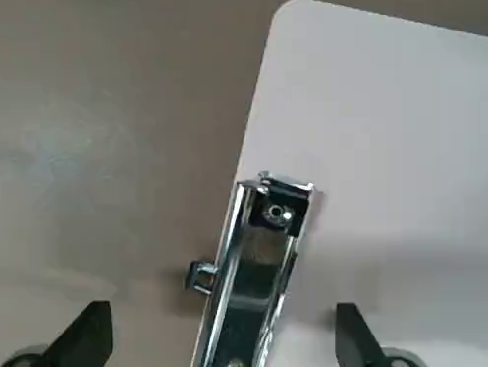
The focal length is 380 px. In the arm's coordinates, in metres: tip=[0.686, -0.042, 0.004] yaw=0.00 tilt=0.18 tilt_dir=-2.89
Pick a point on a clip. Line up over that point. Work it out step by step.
Clip: at (245, 282)
Going straight down, the gripper lands at: (226, 309)
Error right in the picture ≈ 0.008 m
Error up in the picture ≈ 0.012 m
Picture right, in the arm's axes = (cos(yaw), sin(yaw)) = (cos(0.00), sin(0.00)) = (1.000, 0.000)
Picture up, in the arm's axes = (-sin(yaw), cos(yaw)) = (0.000, 1.000)
Move = error right * picture right + error up * picture up = 0.008 * (1.000, 0.000) + 0.012 * (0.000, 1.000) = (0.008, 0.012) m
New position = tip + move = (0.686, -0.042) + (0.008, 0.012) = (0.694, -0.030) m
Length of the move = sqrt(0.008^2 + 0.012^2) = 0.014 m
Lined up already (within 0.02 m)? 0.014 < 0.02, so yes
